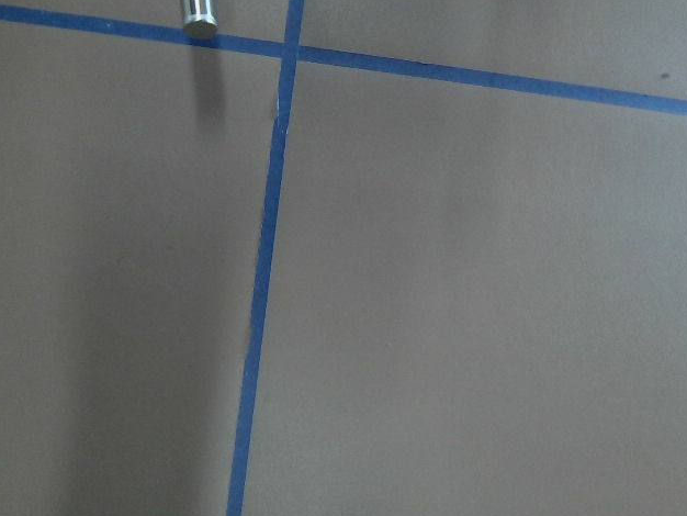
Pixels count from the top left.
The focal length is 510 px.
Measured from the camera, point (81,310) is 32.7 cm away.
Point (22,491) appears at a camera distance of 32.5 cm.
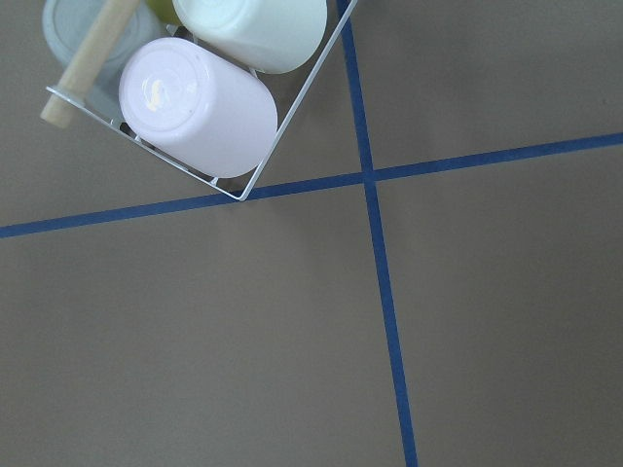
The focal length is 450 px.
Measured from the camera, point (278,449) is 38.4 cm away.
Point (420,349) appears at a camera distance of 38.0 cm.
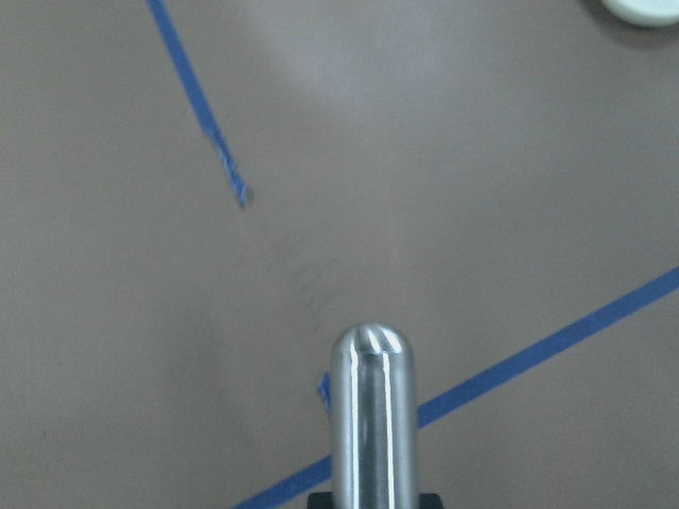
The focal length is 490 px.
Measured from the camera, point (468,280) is 26.4 cm away.
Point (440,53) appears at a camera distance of 30.2 cm.
